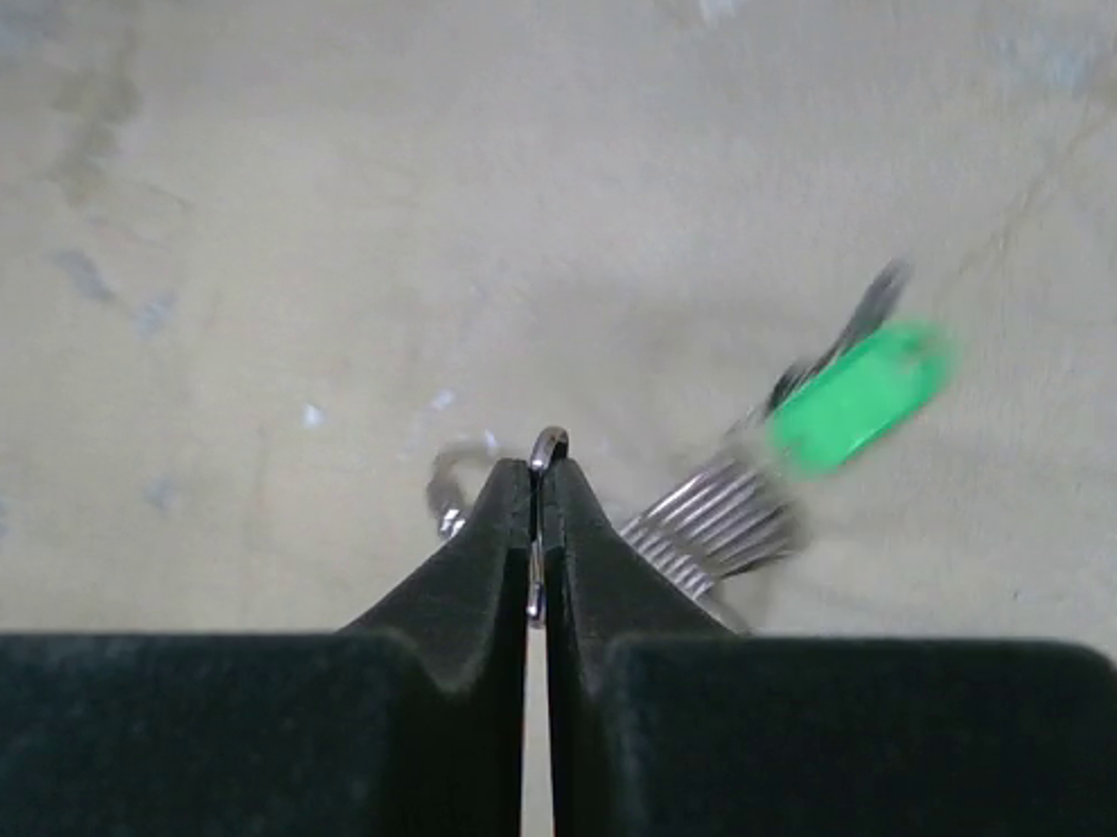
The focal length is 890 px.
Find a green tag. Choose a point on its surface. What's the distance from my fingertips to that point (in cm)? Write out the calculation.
Where the fingertips would meet: at (538, 480), depth ~ 15.0 cm
Green tag: at (894, 373), depth ~ 22.9 cm
Forward = object depth - fingertip depth = 22.9 - 15.0 = 7.9 cm
Right of the fingertips ~ 9.2 cm
Down from the fingertips ~ -1.9 cm
Total distance = sqrt(forward**2 + right**2 + down**2) = sqrt(7.9**2 + 9.2**2 + (-1.9)**2) = 12.3 cm
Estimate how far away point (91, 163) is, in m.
0.351
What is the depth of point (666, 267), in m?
0.254
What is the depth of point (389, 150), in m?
0.291
